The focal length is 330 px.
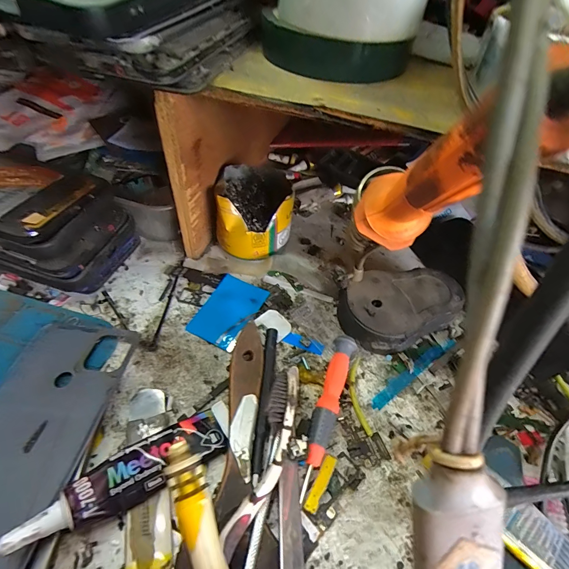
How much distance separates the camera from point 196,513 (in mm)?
117

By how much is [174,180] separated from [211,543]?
21.0 centimetres

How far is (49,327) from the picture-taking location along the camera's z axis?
0.23m

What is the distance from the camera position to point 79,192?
0.24 metres

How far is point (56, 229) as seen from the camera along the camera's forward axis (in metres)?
0.22

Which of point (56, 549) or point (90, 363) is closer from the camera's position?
point (56, 549)

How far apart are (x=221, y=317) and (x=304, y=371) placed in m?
0.07

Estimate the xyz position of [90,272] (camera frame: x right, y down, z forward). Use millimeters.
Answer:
(-137, -9, 235)

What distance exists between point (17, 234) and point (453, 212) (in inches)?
14.73

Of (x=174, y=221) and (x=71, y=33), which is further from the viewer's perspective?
(x=174, y=221)

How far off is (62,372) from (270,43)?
0.24 m

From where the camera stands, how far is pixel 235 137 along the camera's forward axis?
0.981 feet

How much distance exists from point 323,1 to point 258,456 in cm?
23.9

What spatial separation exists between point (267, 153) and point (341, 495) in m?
0.34

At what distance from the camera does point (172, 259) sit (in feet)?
0.95

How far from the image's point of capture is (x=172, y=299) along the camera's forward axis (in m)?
0.26

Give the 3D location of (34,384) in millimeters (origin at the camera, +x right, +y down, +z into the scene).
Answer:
(-153, 61, 205)

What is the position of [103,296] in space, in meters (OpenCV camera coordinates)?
(-0.141, 0.010, 0.259)

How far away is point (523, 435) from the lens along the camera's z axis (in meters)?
0.21

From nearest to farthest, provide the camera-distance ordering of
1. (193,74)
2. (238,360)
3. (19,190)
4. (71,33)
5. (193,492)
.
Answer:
(193,492) < (71,33) < (193,74) < (238,360) < (19,190)

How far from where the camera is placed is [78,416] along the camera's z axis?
0.19 meters

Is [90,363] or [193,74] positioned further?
[90,363]

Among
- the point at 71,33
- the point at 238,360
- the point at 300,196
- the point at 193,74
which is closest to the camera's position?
the point at 71,33
